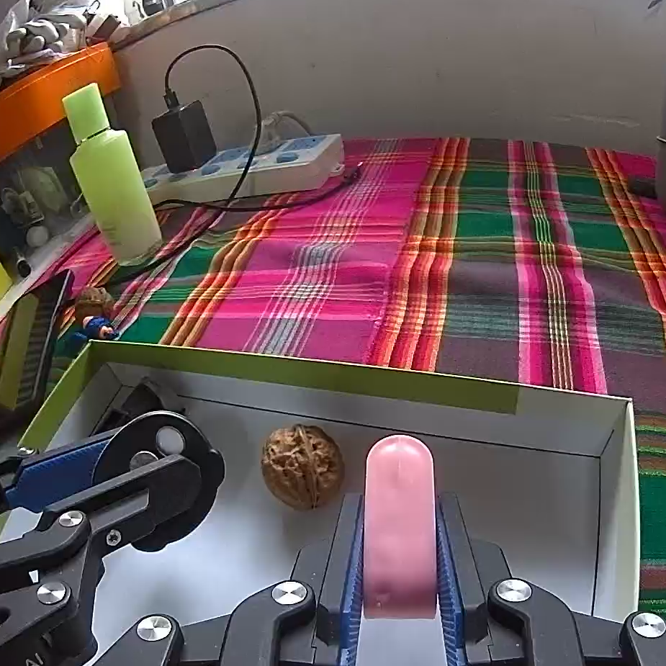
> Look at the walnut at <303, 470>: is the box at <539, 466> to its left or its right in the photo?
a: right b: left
a: right
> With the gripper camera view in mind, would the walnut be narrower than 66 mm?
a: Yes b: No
a: Yes
